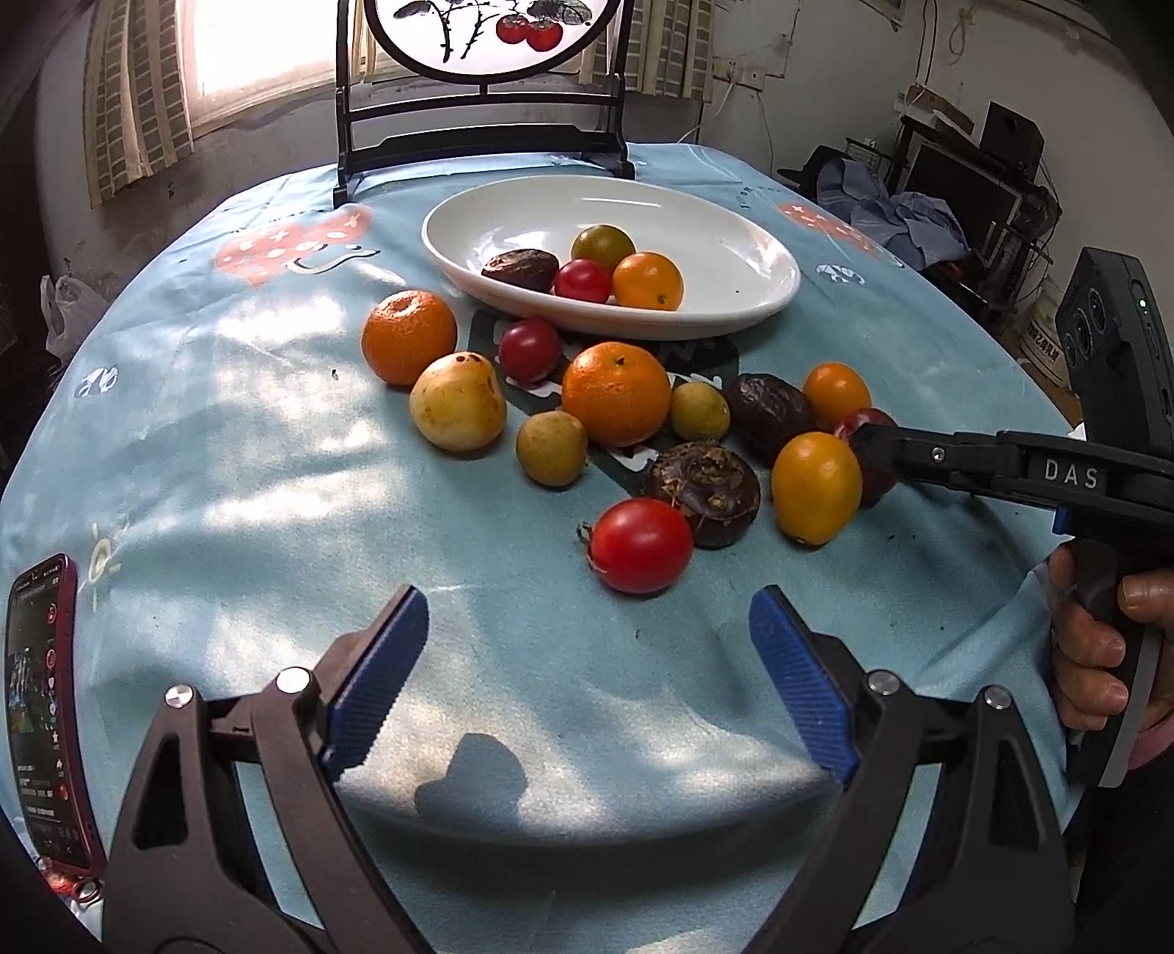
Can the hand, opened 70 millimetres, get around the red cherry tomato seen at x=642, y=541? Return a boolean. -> True
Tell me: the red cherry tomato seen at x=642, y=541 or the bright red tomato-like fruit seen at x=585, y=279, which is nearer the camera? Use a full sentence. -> Between the red cherry tomato seen at x=642, y=541 and the bright red tomato-like fruit seen at x=585, y=279, the lens is nearest to the red cherry tomato.
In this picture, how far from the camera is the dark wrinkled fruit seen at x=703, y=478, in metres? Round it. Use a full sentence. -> Looking through the camera, the dark wrinkled fruit seen at x=703, y=478 is about 0.15 metres away.
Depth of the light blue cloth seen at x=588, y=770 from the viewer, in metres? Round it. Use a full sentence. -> From where the picture was taken, the light blue cloth seen at x=588, y=770 is about 0.10 metres away.
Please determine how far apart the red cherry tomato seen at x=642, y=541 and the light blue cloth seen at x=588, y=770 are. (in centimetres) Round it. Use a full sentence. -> In the real scene, the red cherry tomato seen at x=642, y=541 and the light blue cloth seen at x=588, y=770 are separated by 7 centimetres, point to point.
